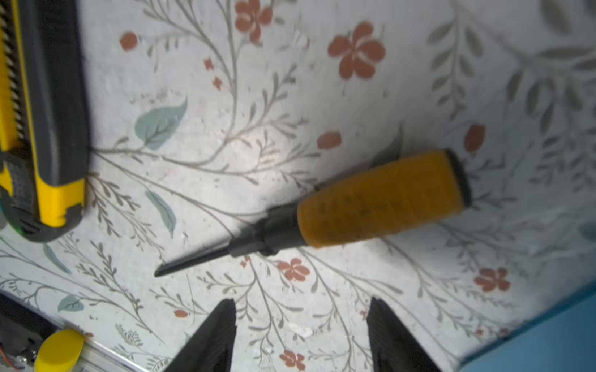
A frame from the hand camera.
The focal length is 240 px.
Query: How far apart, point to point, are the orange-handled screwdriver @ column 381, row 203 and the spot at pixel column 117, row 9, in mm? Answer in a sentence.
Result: The distance is about 113 mm.
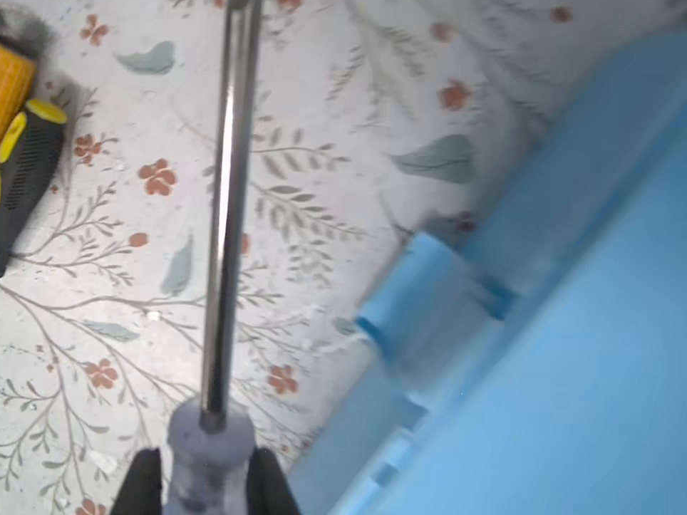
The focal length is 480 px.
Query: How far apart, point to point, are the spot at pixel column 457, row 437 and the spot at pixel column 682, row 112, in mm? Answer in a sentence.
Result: The distance is about 148 mm.
